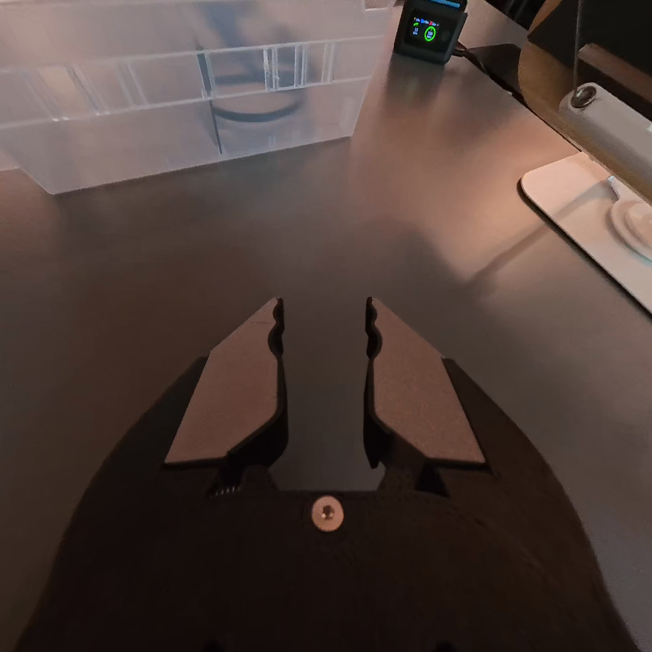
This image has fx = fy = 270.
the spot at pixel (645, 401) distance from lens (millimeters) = 193
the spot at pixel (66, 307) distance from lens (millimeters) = 174
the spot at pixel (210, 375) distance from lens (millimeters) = 85
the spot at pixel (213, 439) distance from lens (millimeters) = 67
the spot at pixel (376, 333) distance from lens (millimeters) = 106
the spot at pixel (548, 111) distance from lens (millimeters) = 197
